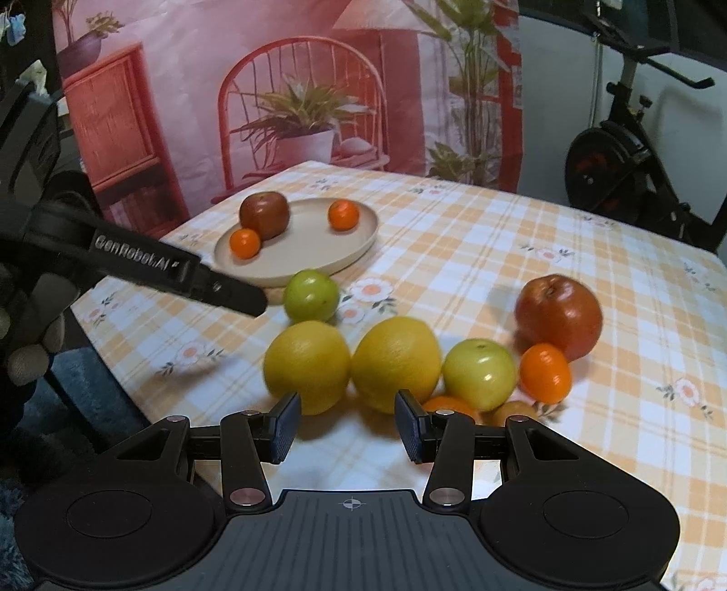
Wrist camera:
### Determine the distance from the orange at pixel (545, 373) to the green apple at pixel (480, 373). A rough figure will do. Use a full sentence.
The orange at pixel (545, 373) and the green apple at pixel (480, 373) are 48 millimetres apart.

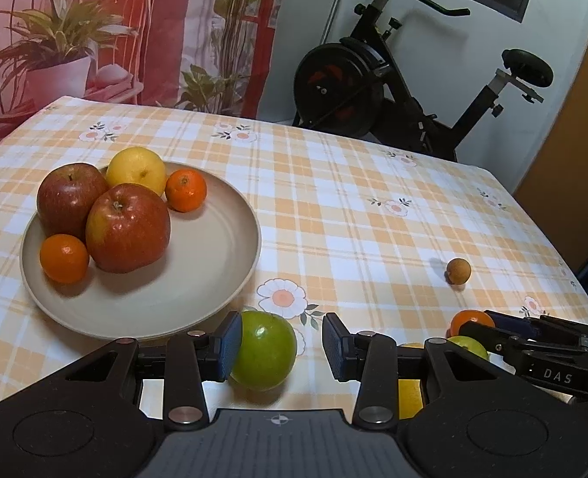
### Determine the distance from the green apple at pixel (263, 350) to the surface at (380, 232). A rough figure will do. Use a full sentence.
The green apple at pixel (263, 350) and the surface at (380, 232) are 219 millimetres apart.

